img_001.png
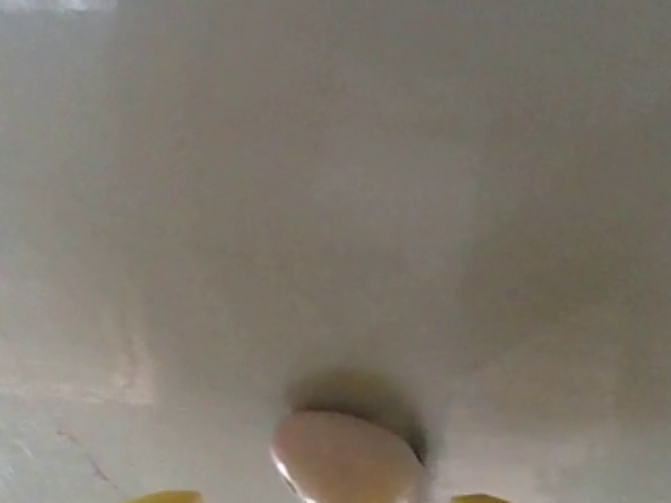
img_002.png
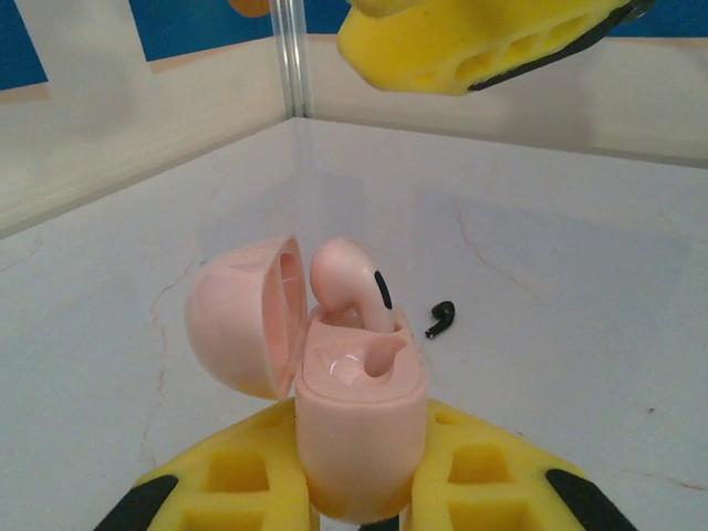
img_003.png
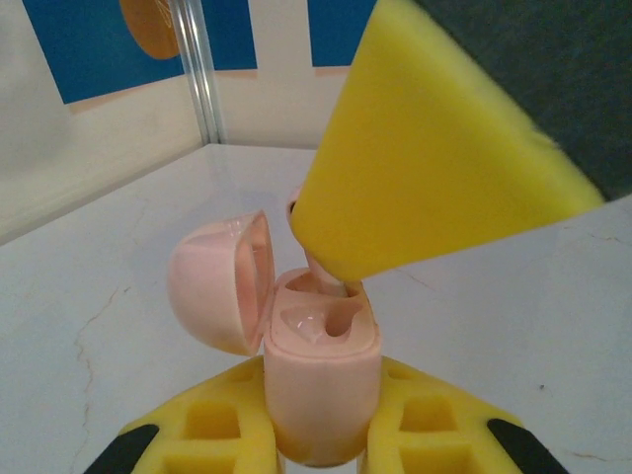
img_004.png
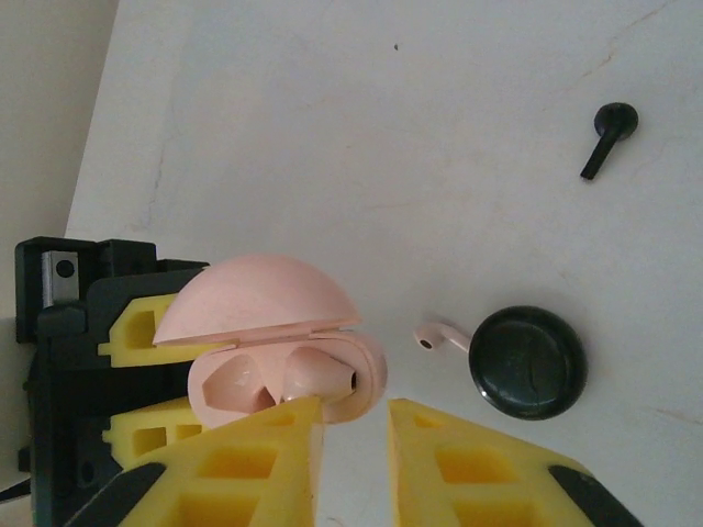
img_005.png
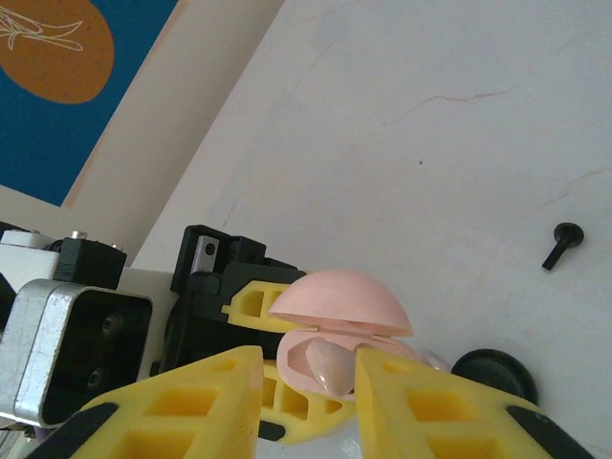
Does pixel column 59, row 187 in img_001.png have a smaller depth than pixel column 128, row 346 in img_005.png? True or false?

True.

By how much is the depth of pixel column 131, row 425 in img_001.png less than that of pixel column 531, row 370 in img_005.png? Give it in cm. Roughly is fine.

12 cm.

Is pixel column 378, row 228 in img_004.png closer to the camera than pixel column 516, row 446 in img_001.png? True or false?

False.

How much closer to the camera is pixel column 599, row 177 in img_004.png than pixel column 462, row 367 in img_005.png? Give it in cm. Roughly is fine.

5 cm.

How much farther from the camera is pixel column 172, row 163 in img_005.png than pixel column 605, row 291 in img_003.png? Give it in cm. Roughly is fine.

41 cm.

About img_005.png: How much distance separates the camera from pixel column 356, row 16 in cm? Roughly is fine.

49 cm.

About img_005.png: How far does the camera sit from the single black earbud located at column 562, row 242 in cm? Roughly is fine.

23 cm.

